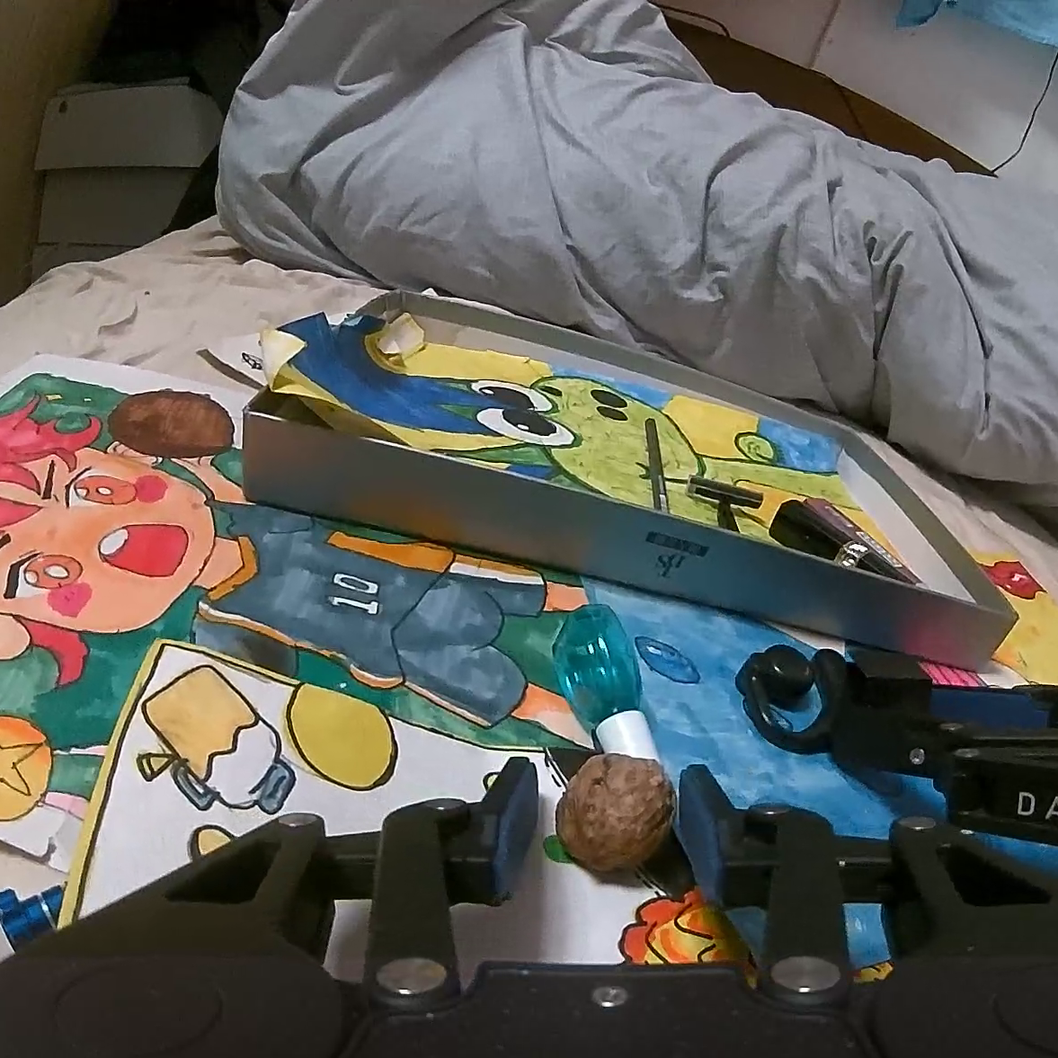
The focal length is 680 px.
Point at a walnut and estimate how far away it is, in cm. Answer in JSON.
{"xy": [617, 812], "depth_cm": 14.9}
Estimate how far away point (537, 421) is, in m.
0.37
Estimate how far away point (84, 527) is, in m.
0.18
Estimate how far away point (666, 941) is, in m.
0.14
